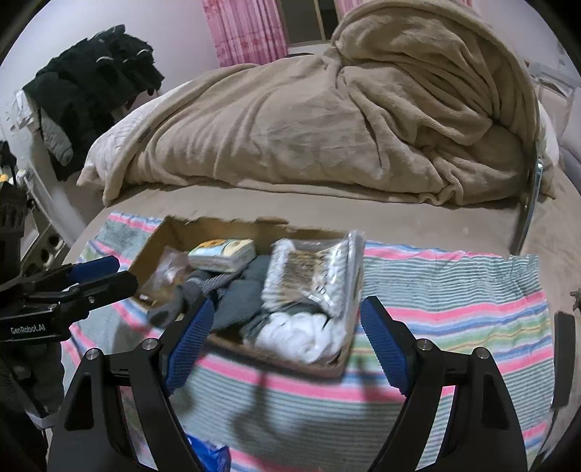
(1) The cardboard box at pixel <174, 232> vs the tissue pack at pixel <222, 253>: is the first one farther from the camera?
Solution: Yes
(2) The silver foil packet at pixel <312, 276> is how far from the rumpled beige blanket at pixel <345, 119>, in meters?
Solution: About 0.276 m
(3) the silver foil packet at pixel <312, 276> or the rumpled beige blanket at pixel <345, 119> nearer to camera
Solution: The silver foil packet
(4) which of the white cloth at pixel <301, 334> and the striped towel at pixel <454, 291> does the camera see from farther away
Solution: The striped towel
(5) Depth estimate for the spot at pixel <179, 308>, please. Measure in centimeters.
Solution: About 17.2 cm
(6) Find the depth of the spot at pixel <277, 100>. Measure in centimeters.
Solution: About 36.5 cm
